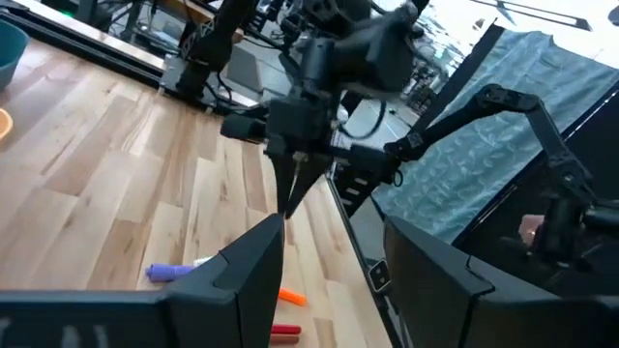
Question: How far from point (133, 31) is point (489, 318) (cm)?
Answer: roughly 305.2 centimetres

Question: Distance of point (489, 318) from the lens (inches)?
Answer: 2.2 inches.

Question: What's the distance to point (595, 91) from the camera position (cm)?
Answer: Point (595, 91) sits about 174.3 centimetres away.

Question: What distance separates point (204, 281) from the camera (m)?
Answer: It's about 0.061 metres away.

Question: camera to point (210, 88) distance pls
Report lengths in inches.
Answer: About 29.5 inches from the camera.

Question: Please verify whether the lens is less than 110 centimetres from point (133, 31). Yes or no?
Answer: No

